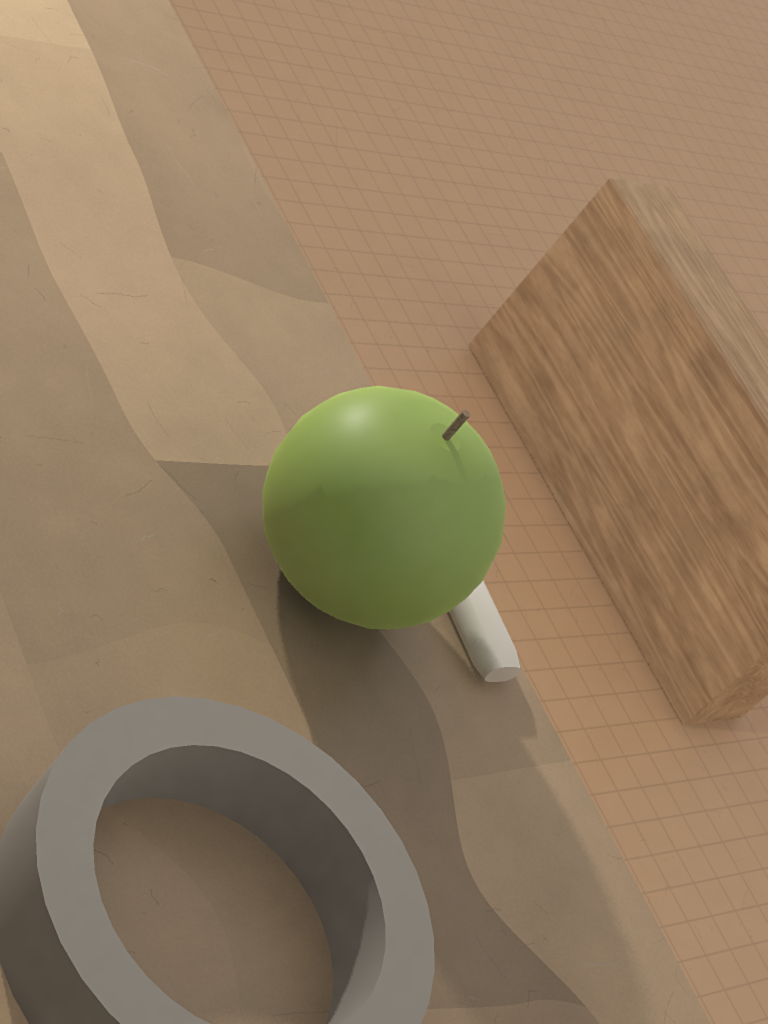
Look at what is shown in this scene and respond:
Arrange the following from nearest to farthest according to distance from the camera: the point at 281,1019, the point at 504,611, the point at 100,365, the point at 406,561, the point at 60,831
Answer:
the point at 60,831 < the point at 281,1019 < the point at 406,561 < the point at 100,365 < the point at 504,611

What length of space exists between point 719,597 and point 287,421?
149.5cm

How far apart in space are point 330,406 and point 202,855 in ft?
0.429

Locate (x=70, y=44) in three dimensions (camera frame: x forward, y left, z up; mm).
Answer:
(681, 106, 158)

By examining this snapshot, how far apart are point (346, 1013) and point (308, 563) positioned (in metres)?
0.126

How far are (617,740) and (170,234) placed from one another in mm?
1451

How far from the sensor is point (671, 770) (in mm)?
2044

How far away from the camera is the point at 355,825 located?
49.0cm

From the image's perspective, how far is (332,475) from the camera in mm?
533

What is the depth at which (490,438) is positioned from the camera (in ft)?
7.349

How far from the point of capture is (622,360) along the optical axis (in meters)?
2.154

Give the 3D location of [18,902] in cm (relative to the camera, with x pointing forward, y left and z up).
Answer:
(43.6, 7.9, -8.5)

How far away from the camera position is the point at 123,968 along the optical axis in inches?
16.79

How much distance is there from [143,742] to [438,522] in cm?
10.8

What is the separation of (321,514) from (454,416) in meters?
0.050

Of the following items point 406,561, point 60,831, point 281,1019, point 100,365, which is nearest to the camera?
point 60,831

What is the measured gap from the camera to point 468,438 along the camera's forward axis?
21.71 inches

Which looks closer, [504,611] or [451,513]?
[451,513]

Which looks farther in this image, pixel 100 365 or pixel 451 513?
pixel 100 365

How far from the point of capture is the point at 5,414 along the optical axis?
1.803ft

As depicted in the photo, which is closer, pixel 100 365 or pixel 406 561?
pixel 406 561

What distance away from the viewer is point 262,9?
2565mm

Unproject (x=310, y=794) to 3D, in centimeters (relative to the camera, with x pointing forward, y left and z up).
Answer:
(49.0, 1.8, -6.9)
